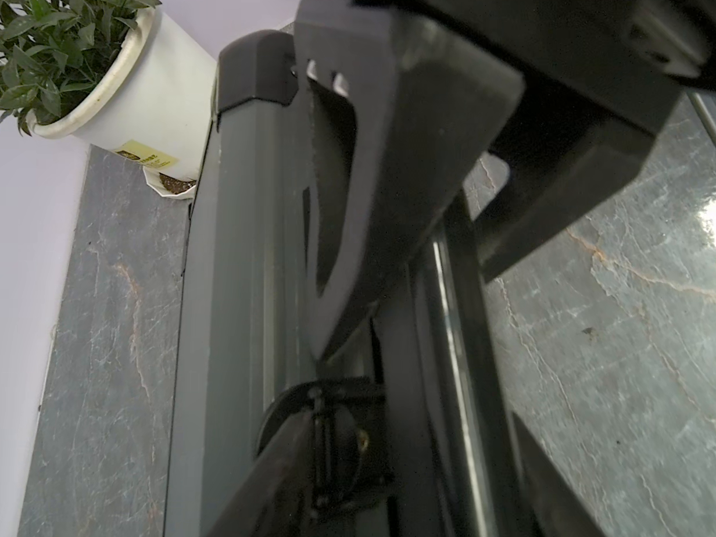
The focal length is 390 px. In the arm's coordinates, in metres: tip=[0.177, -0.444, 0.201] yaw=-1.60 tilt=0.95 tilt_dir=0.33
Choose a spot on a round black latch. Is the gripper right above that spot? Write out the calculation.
Round black latch: at (333, 445)
Going straight down, the gripper lands at: (395, 435)
Offset right in the picture ≈ -0.006 m
Offset up in the picture ≈ 0.000 m
Picture right, in the arm's axes = (cos(yaw), sin(yaw)) = (cos(-1.60), sin(-1.60)) = (-0.029, -1.000)
Picture up, in the arm's axes = (-sin(yaw), cos(yaw)) = (1.000, -0.029)
Move = offset right × picture right + offset up × picture up = -0.006 × (-0.029, -1.000) + 0.000 × (1.000, -0.029) = (0.000, 0.006) m
Goal = tip + move = (0.177, -0.444) + (0.000, 0.006) = (0.177, -0.438) m
Length of the move = √(0.000² + 0.006²) = 0.006 m
Lined up (within 0.02 m)? 0.006 < 0.02, so yes
